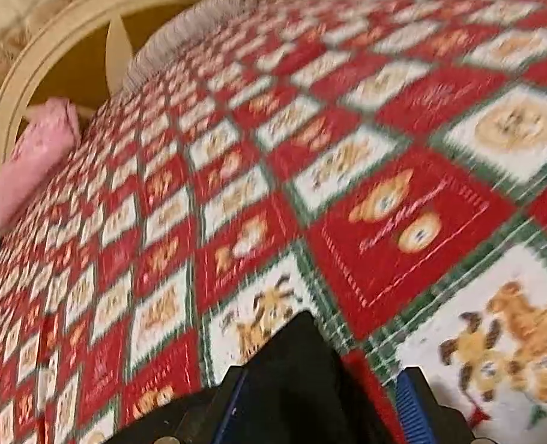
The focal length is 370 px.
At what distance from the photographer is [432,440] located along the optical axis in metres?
0.072

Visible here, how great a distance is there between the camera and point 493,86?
0.216 m

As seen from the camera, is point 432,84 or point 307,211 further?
point 432,84

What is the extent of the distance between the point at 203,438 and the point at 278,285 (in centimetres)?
12.6

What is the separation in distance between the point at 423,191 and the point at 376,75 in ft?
0.771

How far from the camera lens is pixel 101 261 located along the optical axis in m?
0.493

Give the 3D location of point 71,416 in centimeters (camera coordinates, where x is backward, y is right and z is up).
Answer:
(-29.8, -21.5, -18.4)

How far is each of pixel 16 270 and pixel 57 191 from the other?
274 mm

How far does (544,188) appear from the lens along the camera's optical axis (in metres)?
0.137

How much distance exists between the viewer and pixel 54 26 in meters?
1.315

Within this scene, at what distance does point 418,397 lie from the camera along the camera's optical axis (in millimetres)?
92

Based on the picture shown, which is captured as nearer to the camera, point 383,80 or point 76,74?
point 383,80

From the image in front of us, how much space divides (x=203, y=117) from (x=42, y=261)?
497 mm

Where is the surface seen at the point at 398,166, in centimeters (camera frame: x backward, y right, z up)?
(-21.4, 7.5, 3.5)

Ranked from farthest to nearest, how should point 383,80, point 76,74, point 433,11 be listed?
point 76,74 > point 433,11 > point 383,80

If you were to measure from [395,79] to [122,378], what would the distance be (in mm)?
360

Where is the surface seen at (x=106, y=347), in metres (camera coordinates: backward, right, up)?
(-0.323, -0.168, -0.116)

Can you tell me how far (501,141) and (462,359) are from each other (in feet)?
0.410

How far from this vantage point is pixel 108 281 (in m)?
0.437

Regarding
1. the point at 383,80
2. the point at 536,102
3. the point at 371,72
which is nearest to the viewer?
the point at 536,102

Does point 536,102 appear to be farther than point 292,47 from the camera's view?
No

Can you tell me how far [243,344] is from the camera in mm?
192

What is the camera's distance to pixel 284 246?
0.758 ft
